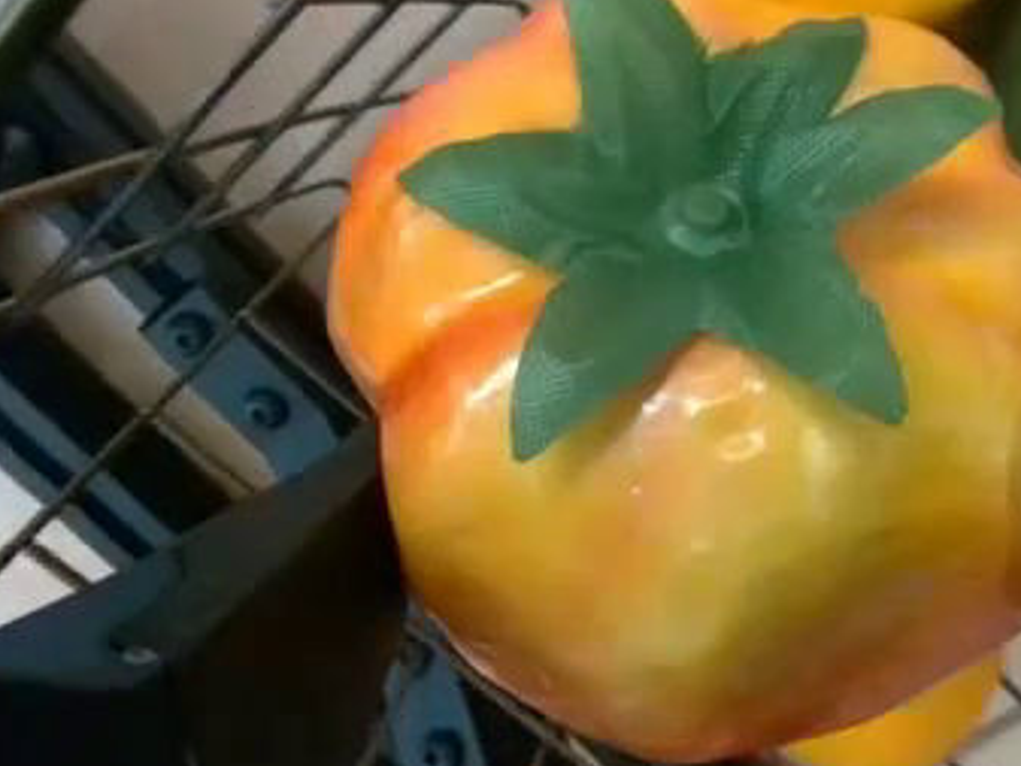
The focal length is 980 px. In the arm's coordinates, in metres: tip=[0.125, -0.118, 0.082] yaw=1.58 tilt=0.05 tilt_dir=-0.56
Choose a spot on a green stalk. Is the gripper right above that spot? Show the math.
Green stalk: at (704, 222)
Going straight down, the gripper lands at: (693, 472)
Offset right in the image ≈ -0.001 m
Offset up in the image ≈ 0.036 m
Image right, in the arm's axes = (cos(yaw), sin(yaw)) = (cos(1.58), sin(1.58)) = (-0.009, 1.000)
Image up, in the arm's axes = (-sin(yaw), cos(yaw)) = (-1.000, -0.009)
Move = offset right × image right + offset up × image up = -0.001 × (-0.009, 1.000) + 0.036 × (-1.000, -0.009) = (-0.036, -0.001) m
Target = tip + move = (0.125, -0.118) + (-0.036, -0.001) = (0.089, -0.119) m
Length of the move = √((-0.036)² + (-0.001)²) = 0.036 m
Lined up (within 0.02 m)? 0.036 ≥ 0.02, so no
